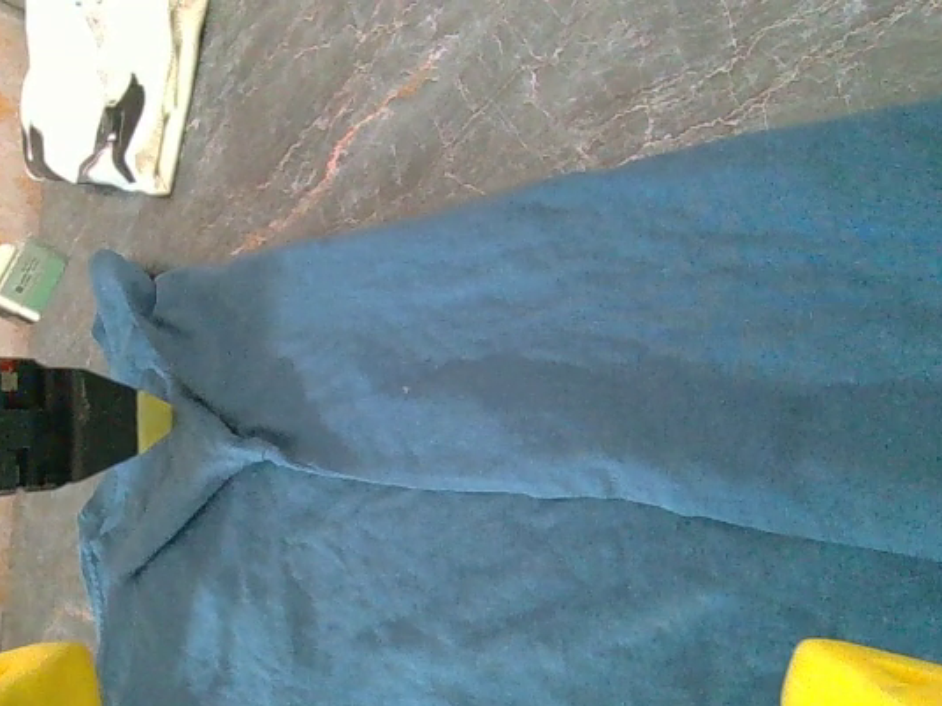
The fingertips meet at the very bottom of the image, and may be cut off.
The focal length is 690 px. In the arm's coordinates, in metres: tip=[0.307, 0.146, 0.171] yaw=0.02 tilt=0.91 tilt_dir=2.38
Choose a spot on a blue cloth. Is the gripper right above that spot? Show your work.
Blue cloth: pixel (510, 492)
Where the gripper would land: (783, 584)
Gap right in the picture ≈ -0.099 m
Gap up in the picture ≈ 0.029 m
Picture right, in the arm's axes = (cos(yaw), sin(yaw)) = (cos(0.02), sin(0.02)) = (1.000, 0.020)
Picture up, in the arm's axes = (-sin(yaw), cos(yaw)) = (-0.020, 1.000)
Move = gap right · picture right + gap up · picture up = -0.099 · (1.000, 0.020) + 0.029 · (-0.020, 1.000) = (-0.100, 0.027) m
Goal = tip + move = (0.307, 0.146) + (-0.100, 0.027) = (0.207, 0.173) m
Distance to move = √((-0.100)² + 0.027²) = 0.104 m
Lined up (within 0.02 m)? 0.104 ≥ 0.02, so no
